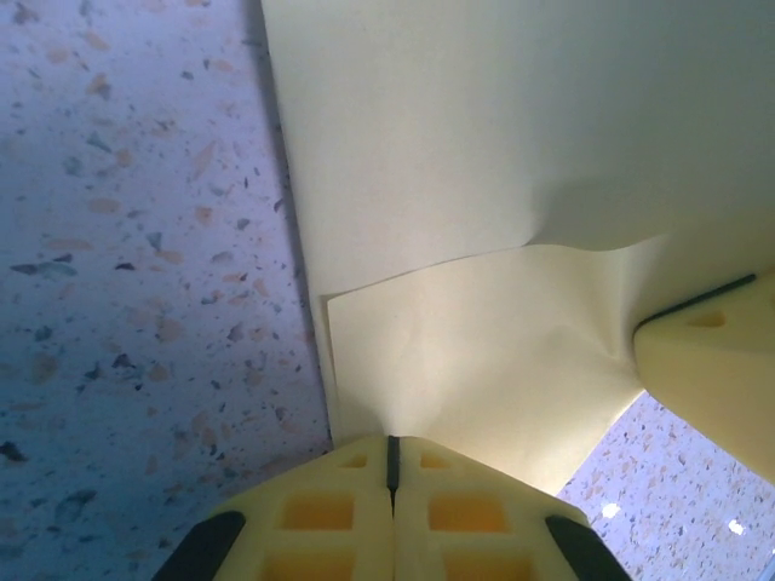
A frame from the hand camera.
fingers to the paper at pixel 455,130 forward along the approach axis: 2.7 cm
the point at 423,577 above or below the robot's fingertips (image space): Below
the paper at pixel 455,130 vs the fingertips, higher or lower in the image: Higher
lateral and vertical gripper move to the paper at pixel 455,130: Right 1.1 cm / up 5.9 cm
